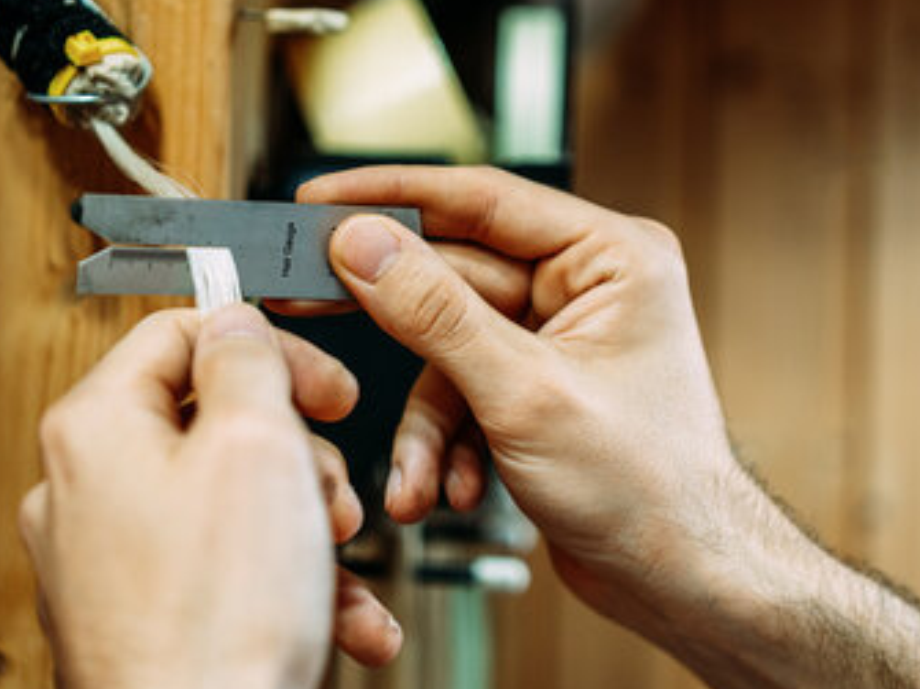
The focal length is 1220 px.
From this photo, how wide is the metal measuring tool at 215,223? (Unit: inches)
0.9 in
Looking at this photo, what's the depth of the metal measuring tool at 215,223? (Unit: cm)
28.2 cm
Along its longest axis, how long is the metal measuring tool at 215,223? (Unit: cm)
8.0 cm
